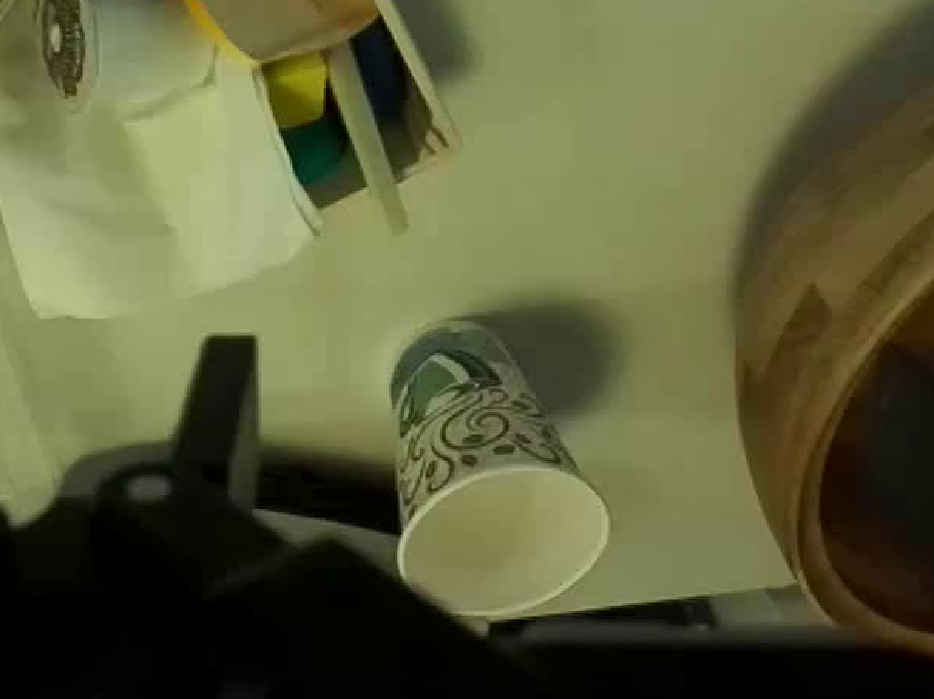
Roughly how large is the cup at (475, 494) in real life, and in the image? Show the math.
True span ≈ 12.2 cm
Endpoints: (395, 367), (543, 603)
Span in pixels = √((543 − 395)² + (603 − 367)²) = 279 px
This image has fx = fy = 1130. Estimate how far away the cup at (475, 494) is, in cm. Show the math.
Depth = focal length × true span / span in pixels = 1130 × 12.2 / 279 = 49.4 cm
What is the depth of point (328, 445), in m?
0.576
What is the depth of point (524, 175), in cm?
49.4
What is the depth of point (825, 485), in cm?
46.4
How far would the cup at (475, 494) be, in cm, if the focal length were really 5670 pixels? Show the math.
Depth = focal length × true span / span in pixels = 5670 × 12.2 / 279 = 247.9 cm
